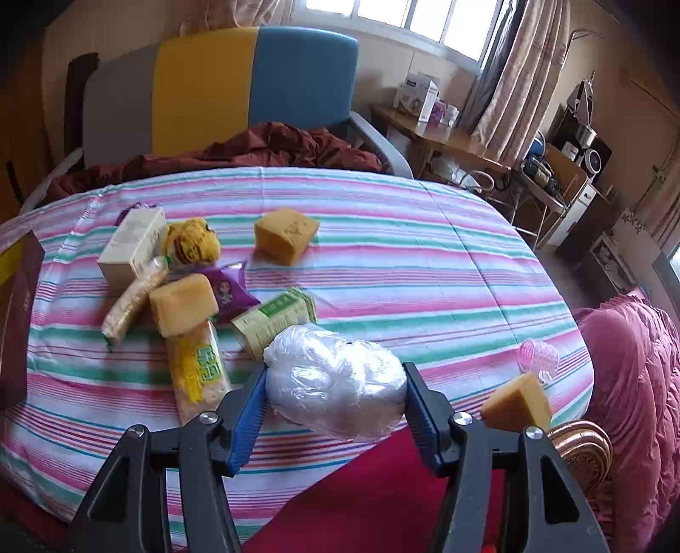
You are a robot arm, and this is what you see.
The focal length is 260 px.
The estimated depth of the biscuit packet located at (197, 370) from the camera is 18.6 cm.
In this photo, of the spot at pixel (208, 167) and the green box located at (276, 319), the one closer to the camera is the green box located at (276, 319).
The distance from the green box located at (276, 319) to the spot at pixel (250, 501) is 15.6 cm.
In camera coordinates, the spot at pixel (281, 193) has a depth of 39.3 cm.
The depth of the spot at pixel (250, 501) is 14.7 cm.
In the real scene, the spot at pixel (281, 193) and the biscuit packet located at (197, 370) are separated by 30.7 cm, point to point.
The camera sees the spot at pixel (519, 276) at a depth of 39.1 cm.
